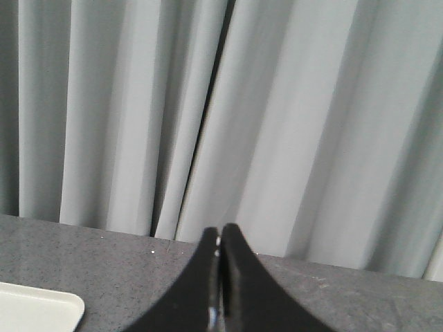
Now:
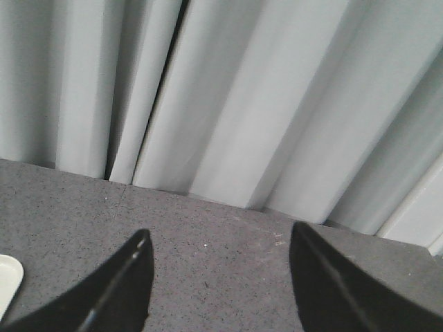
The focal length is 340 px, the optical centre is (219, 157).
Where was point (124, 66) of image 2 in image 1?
[167, 130]
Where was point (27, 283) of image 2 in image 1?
[87, 318]
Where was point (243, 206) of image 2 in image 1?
[282, 255]
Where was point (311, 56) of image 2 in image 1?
[321, 103]
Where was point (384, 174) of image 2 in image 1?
[415, 209]
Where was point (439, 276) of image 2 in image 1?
out of view
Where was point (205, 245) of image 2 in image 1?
hidden
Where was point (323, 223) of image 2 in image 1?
[365, 268]
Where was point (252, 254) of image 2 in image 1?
[297, 296]
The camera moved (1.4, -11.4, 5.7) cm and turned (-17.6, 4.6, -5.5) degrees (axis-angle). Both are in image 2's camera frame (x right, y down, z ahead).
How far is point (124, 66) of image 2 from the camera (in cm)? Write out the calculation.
Same point in image 1: (167, 130)
Lens distortion: small
Corrected for the turn = (167, 130) rotated by (17.6, -4.6, 5.5) degrees = (142, 10)
Disparity in y = 10 − 66 = -56 px
Pixels from centre = 10 − 157 = -147 px
Depth = (focal length × move down − pixels from centre × move ahead) / disparity = (340 × (-11.4) − (-147) × 5.7) / (-56) = (-3876 − (-837.9)) / (-56) = -3038.1 / (-56) = 54.3 cm
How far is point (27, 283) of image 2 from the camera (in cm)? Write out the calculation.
Same point in image 1: (87, 318)
Lens distortion: small
Corrected for the turn = (87, 318) rotated by (17.6, -4.6, 5.5) degrees = (58, 193)
Disparity in y = 193 − 283 = -90 px
Pixels from centre = 193 − 157 = 36 px
Depth = (focal length × move down − pixels from centre × move ahead) / disparity = (340 × (-11.4) − 36 × 5.7) / (-90) = (-3876 − 205.2) / (-90) = -4081.2 / (-90) = 45.3 cm
